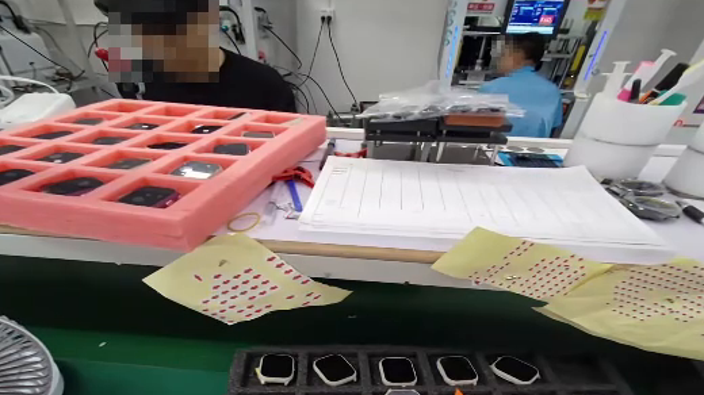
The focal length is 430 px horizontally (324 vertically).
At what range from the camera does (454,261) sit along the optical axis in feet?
1.090

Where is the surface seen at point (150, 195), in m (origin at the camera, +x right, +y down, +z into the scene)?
(-0.162, -0.001, 0.357)

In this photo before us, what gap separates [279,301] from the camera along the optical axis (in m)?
0.391

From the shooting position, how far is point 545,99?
224.0 centimetres

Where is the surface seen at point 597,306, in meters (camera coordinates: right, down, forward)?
(0.211, 0.122, 0.354)

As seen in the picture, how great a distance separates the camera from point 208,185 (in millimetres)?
358

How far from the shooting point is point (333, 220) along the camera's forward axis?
37.1 centimetres

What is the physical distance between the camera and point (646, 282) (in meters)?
0.335

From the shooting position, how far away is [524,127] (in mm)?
2048

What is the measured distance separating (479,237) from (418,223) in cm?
6.8

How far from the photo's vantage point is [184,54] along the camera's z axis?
3.522 feet

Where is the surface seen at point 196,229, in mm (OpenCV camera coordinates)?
(-117, 32, 328)

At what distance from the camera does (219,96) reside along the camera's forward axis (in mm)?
1178

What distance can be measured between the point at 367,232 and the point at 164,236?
0.514 ft
